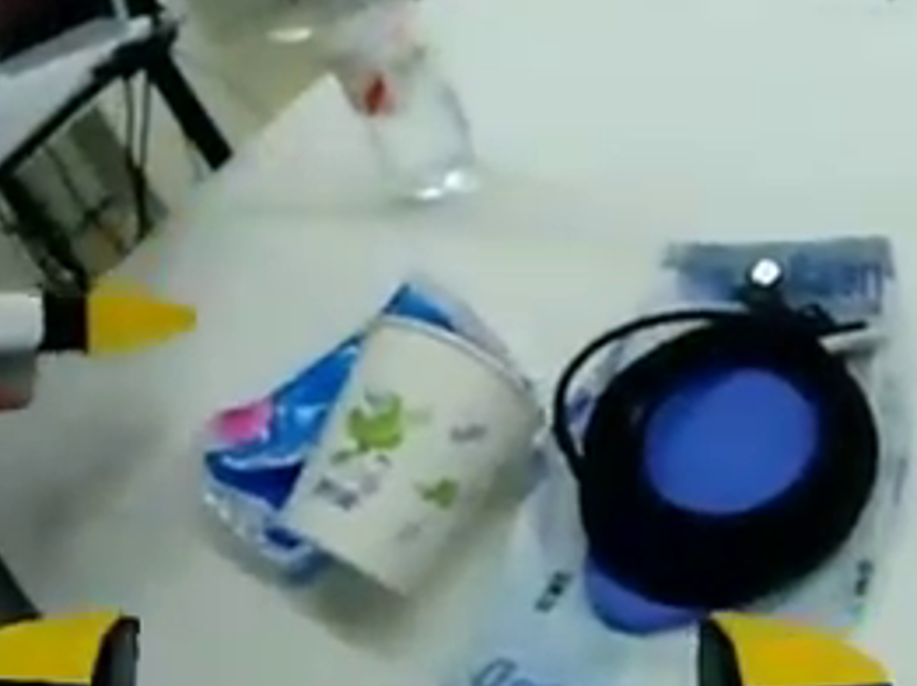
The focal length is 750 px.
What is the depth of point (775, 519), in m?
0.193
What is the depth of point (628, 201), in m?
0.371
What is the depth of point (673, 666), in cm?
18.7
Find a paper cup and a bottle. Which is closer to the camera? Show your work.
Paper cup: at (428, 425), depth ≈ 23.9 cm
Bottle: at (390, 82), depth ≈ 40.1 cm
Depths: 23.9 < 40.1
Closer: paper cup
